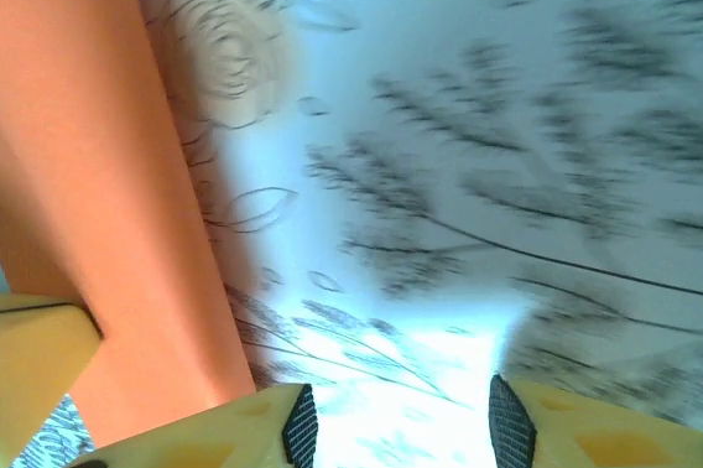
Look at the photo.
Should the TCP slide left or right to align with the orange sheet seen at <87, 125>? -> left
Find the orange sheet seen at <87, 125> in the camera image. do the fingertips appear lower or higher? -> lower
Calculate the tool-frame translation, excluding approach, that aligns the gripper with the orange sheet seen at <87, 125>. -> left 6.5 cm, up 4.7 cm
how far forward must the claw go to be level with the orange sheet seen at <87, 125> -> 2.8 cm
